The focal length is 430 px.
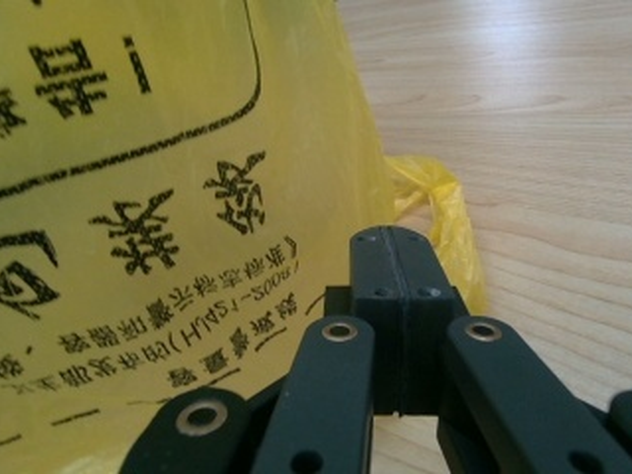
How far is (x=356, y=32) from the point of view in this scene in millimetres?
455

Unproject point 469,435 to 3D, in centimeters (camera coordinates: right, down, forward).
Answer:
(2.5, 3.2, 6.7)

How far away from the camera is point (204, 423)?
6.0cm

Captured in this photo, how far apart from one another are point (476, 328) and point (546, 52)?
280mm

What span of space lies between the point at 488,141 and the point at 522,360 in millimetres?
196

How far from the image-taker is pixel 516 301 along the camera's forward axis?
0.156 meters

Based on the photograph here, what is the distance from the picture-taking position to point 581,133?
207mm

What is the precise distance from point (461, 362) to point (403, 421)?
0.090 metres

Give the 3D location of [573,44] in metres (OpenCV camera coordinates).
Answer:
(0.171, -0.128, 0.270)

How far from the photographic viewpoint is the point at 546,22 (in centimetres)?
30.8

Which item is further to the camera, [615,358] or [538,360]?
[615,358]

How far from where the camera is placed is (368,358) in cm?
6.4

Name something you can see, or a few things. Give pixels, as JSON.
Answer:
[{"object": "bag", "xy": [131, 198]}]

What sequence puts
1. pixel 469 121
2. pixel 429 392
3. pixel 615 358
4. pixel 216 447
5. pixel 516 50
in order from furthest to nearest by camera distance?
pixel 516 50, pixel 469 121, pixel 615 358, pixel 429 392, pixel 216 447

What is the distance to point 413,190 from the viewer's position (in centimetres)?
21.7

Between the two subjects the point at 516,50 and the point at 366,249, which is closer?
the point at 366,249

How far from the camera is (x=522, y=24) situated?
1.051 ft

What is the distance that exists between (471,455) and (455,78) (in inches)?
11.29
